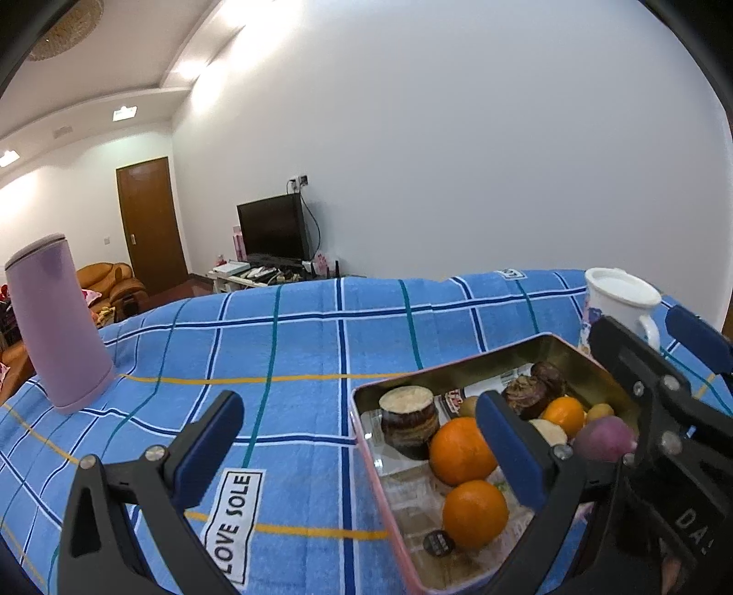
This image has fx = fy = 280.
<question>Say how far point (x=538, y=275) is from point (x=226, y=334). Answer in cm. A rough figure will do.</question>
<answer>Estimated: 42 cm.</answer>
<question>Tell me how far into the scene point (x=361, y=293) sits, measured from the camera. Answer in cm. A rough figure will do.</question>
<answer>Somewhere near 33 cm.</answer>
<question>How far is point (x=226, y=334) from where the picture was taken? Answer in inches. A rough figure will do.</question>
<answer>Its depth is about 13 in.</answer>
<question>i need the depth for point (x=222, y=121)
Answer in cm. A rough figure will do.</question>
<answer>It's roughly 203 cm from the lens.</answer>
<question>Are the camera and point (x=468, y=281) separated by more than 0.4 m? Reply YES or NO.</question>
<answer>NO</answer>
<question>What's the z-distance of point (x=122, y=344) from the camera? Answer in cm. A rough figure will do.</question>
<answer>Approximately 33 cm.</answer>
